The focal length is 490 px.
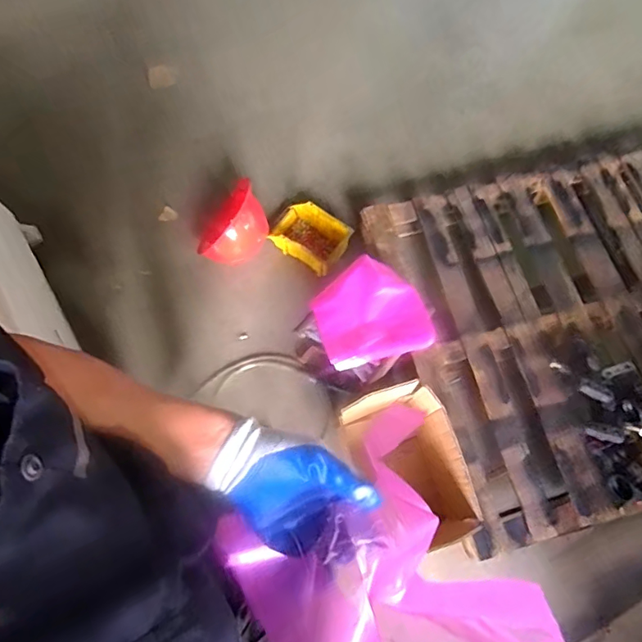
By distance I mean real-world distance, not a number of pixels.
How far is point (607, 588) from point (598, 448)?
36.1cm

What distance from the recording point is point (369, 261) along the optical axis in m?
1.303

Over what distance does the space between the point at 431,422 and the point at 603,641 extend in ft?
2.270

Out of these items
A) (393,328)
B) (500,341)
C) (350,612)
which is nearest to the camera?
(350,612)

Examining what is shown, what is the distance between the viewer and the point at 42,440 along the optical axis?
245mm

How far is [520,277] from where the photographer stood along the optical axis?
1.446m

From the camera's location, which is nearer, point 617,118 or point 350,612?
point 350,612

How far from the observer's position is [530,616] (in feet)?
1.572

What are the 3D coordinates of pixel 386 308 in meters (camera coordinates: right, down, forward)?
(0.167, -0.034, 1.273)

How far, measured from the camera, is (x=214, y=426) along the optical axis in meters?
0.442

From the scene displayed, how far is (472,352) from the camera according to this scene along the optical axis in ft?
4.461

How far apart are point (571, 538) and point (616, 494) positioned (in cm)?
18.9

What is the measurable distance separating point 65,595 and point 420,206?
147.2 cm

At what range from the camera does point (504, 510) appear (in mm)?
1328

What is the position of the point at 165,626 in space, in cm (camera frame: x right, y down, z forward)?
(-8.5, 16.6, 27.4)

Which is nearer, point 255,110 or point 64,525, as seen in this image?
point 64,525

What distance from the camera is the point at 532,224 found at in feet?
5.077

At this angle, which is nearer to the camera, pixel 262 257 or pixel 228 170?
pixel 262 257

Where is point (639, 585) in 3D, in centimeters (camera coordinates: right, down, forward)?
(79.2, 65.6, 126.5)

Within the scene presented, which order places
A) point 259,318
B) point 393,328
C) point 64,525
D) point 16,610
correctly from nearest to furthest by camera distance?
point 16,610, point 64,525, point 393,328, point 259,318

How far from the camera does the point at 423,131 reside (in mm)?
1850

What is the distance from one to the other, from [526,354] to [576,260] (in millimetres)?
391

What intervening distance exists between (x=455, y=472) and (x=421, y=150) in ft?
3.885
